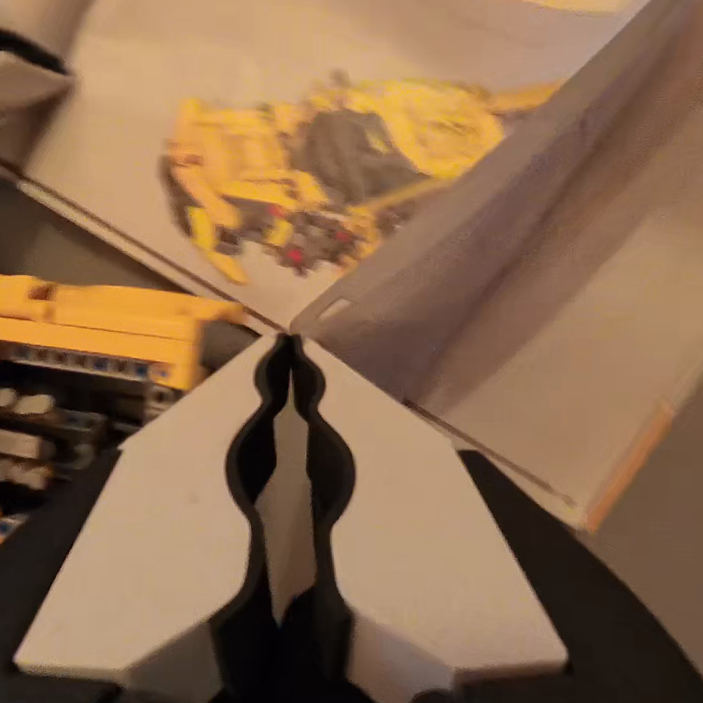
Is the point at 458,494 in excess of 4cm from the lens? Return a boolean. True
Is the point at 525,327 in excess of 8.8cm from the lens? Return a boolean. True
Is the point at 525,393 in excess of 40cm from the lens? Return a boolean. False
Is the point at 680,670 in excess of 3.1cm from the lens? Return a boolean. True
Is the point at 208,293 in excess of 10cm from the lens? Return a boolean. True
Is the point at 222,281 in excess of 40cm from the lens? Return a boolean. False
